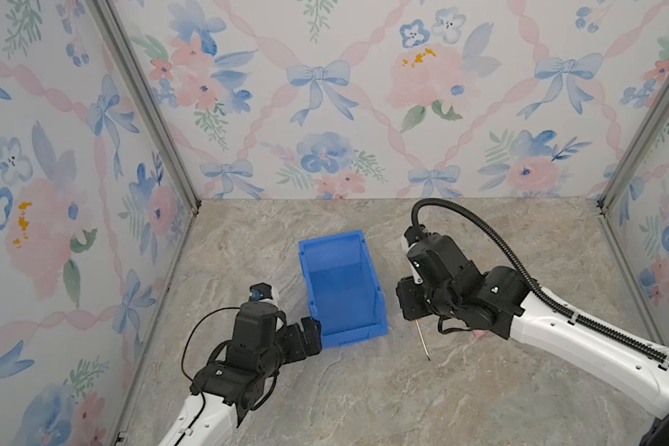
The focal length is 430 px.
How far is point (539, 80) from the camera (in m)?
0.981
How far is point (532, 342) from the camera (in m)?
0.527
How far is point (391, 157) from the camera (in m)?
1.143
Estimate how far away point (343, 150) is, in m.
1.136
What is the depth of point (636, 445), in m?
0.522
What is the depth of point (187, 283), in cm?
106.3
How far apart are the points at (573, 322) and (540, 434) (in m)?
0.449
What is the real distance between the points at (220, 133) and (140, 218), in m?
0.281
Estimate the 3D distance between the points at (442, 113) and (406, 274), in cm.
40.1
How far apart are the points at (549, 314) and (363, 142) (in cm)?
74.3
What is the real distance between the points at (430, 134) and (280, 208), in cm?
45.8
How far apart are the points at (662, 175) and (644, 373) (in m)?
0.774
